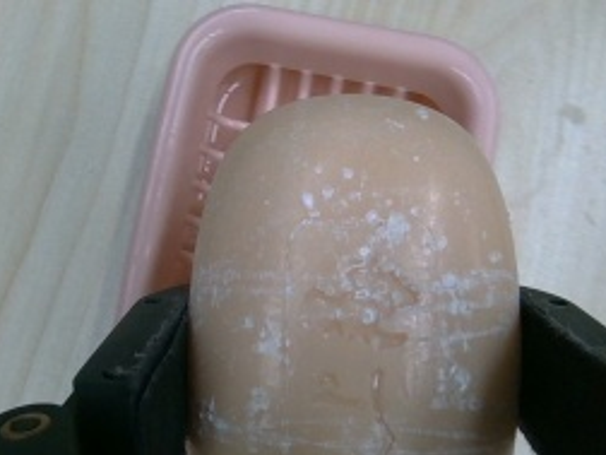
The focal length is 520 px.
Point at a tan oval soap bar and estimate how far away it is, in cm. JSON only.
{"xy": [354, 294], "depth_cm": 7.5}
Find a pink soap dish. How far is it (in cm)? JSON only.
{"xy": [265, 56], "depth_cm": 13.8}
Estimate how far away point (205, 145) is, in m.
0.138
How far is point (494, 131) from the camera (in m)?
0.131
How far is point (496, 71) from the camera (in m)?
0.164
